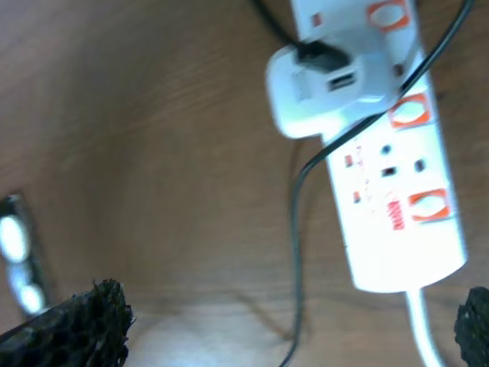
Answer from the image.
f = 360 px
Find: distance between gripper tips and the white adapter at pixel [320, 100]. Give it in mm.
Answer:
112 millimeters.
